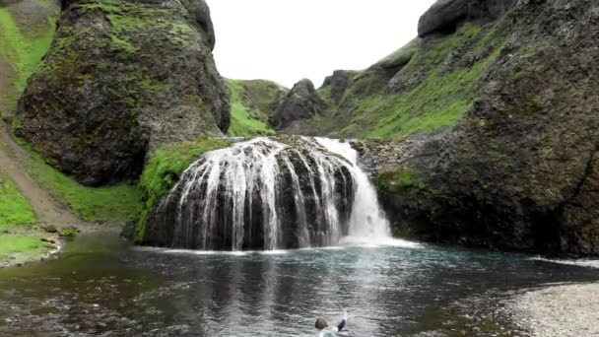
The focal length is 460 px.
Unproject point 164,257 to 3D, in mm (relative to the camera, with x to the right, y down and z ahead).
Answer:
(-8369, 5508, 28297)

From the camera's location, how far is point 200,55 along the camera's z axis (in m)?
60.4

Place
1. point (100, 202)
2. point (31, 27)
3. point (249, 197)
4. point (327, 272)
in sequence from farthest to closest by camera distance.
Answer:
point (31, 27)
point (100, 202)
point (249, 197)
point (327, 272)

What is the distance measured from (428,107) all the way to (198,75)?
37495 millimetres

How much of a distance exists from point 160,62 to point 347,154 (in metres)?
27.7

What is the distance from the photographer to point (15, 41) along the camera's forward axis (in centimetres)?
7025

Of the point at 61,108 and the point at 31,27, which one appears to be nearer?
the point at 61,108

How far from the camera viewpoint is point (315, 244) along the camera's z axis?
35.1 meters

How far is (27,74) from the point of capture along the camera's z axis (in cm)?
6412

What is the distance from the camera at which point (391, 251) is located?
31422mm

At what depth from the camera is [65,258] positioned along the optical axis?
87.6ft

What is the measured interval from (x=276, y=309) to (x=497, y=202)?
22979mm

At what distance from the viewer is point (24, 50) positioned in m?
68.9

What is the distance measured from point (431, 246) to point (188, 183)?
19007 mm

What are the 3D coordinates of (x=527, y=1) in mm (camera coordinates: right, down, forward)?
(28228, -20668, 56688)

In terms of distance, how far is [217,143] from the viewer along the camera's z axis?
136 feet

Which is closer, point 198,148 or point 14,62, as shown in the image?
point 198,148

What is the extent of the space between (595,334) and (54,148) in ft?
173

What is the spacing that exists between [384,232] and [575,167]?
14.9 metres

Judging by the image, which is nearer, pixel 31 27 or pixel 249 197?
pixel 249 197

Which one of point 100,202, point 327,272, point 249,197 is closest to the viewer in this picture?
point 327,272

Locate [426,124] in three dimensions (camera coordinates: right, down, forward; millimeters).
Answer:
(17370, -6015, 62844)

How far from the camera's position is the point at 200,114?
53.8 metres
